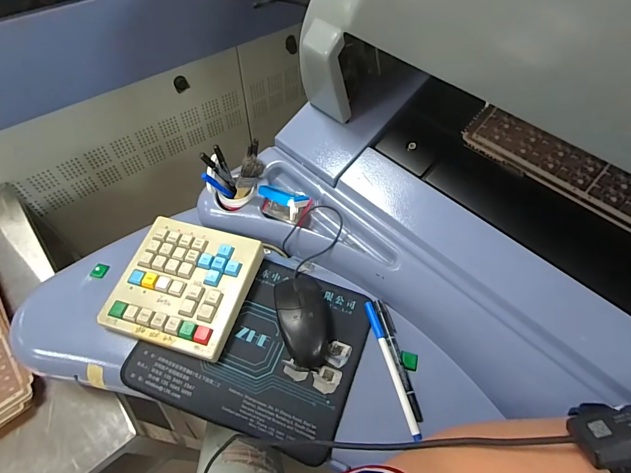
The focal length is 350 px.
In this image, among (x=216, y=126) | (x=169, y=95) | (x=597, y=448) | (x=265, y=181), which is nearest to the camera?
(x=597, y=448)

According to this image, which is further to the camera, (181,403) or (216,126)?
(216,126)

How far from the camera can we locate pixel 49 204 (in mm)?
831

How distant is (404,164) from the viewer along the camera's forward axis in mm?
466

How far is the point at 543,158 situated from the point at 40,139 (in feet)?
2.888

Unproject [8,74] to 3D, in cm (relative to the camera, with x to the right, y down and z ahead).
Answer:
(-50.1, -26.4, 57.9)

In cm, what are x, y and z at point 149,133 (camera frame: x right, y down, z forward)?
(-41.4, -25.6, 88.4)

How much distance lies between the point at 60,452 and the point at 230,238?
35.7cm

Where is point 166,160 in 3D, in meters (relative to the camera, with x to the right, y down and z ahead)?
(-0.406, -0.208, 0.964)

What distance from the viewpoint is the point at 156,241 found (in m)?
0.479

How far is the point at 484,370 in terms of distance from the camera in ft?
1.303

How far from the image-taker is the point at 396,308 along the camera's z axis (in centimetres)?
45.1

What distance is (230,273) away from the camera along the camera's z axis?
0.452 metres

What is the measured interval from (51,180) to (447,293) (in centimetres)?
86.8

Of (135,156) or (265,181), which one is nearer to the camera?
(265,181)

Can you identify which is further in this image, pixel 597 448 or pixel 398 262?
pixel 398 262

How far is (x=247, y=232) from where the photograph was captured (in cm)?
50.4

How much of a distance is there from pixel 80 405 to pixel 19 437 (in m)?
0.080

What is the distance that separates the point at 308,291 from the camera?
443mm

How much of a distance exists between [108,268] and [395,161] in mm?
427

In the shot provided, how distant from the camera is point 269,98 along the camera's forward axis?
1.054m

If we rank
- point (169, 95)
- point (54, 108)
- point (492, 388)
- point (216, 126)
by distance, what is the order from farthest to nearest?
point (216, 126) → point (169, 95) → point (54, 108) → point (492, 388)

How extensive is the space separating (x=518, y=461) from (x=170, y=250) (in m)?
0.429
